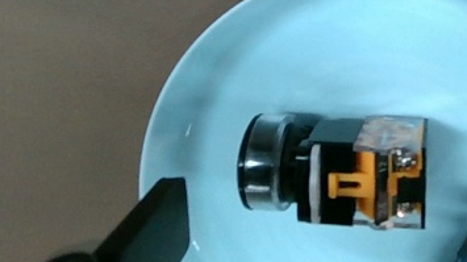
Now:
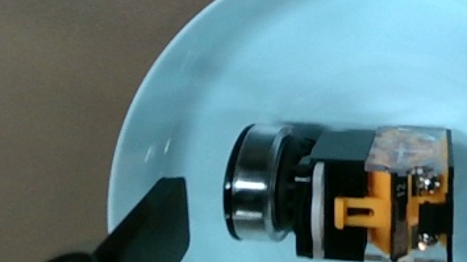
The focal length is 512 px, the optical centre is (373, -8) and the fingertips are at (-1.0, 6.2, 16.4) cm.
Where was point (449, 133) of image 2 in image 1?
[426, 121]
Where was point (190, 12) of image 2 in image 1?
[206, 19]
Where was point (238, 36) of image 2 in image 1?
[248, 40]
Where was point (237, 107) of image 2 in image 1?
[247, 99]
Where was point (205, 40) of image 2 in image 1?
[220, 44]
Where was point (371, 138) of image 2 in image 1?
[360, 125]
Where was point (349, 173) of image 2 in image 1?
[341, 153]
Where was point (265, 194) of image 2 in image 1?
[271, 170]
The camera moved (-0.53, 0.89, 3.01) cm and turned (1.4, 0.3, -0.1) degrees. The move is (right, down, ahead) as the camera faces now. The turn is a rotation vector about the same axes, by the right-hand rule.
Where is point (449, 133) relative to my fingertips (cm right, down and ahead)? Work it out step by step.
Match in image 1: (426, 121)
Lens distortion: small
With the camera's turn undone = (426, 121) rotated by (-1.4, -0.3, 0.1) degrees = (423, 134)
Shift in x = 423 - 449 = -26 px
Pixels from centre = 423 - 373 = 50 px
Depth = (focal length · move right - pixels from centre · move ahead) / shift = (512 · (-0.53) - 50 · 3.01) / (-26) = (-271.36 - 150.5) / (-26) = -421.86 / (-26) = 16.2 cm
Right of the camera = (x - centre x) · depth / focal length = (449 - 373) · 16.2 / 512 = 2.4 cm
Down from the camera = (y - centre y) · depth / focal length = (133 - (-8)) · 16.2 / 512 = 4.5 cm
From the fingertips = (right, down, depth) - fingertips = (2.4, 4.5, 16.2) - (-1.0, 6.2, 16.4) = (3.4, -1.7, -0.2) cm
If I closed now, would that point be between the fingertips? maybe
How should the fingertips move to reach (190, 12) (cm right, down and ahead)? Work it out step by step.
Match in image 1: (206, 19)
Lens distortion: small
With the camera's turn undone = (206, 19) rotated by (-1.4, -0.3, 0.1) degrees = (203, 31)
Shift in y = 31 - 12 = 19 px
Pixels from centre = 31 - (-8) = 39 px
Depth = (focal length · move down - pixels from centre · move ahead) / shift = (512 · 0.89 - 39 · 3.01) / 19 = (455.68 - 117.39) / 19 = 338.29 / 19 = 17.8 cm
Right of the camera = (x - centre x) · depth / focal length = (190 - 373) · 17.8 / 512 = -6.4 cm
Down from the camera = (y - centre y) · depth / focal length = (12 - (-8)) · 17.8 / 512 = 0.7 cm
From the fingertips = (right, down, depth) - fingertips = (-6.4, 0.7, 17.8) - (-1.0, 6.2, 16.4) = (-5.4, -5.5, 1.4) cm
If I closed now, would that point be between the fingertips? no
